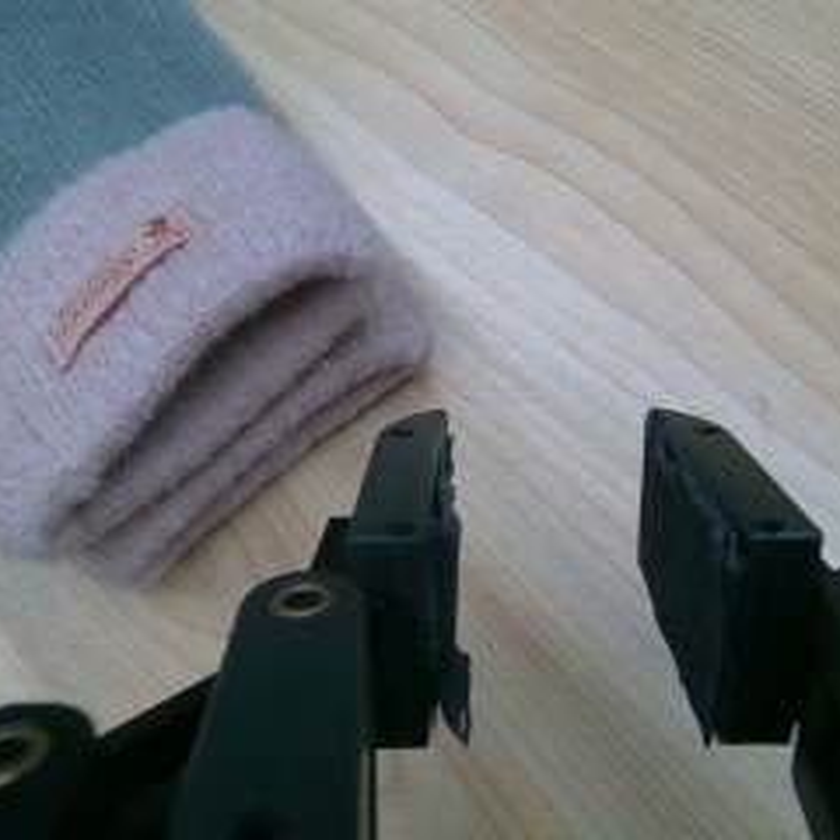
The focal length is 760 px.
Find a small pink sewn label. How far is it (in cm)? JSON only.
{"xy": [169, 229], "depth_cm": 12.7}
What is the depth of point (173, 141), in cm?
13.6
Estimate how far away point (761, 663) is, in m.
0.073
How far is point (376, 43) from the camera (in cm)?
19.7
